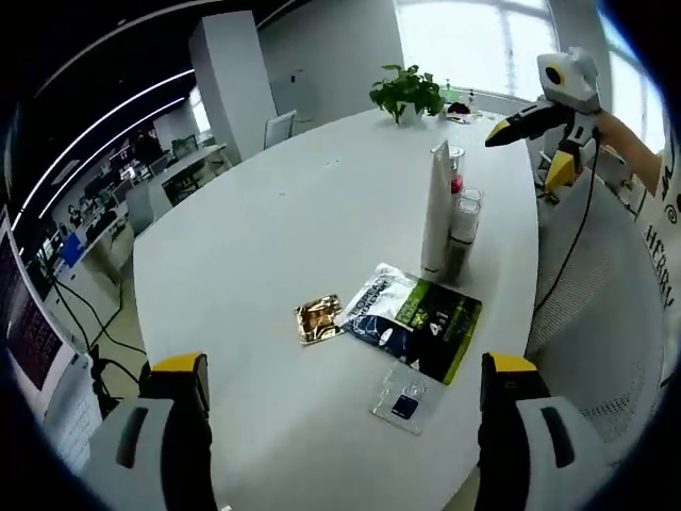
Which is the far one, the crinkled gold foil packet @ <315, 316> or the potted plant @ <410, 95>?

potted plant

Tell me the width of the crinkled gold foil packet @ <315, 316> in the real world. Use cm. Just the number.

5.2

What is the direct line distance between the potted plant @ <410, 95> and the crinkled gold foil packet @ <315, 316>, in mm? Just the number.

1019

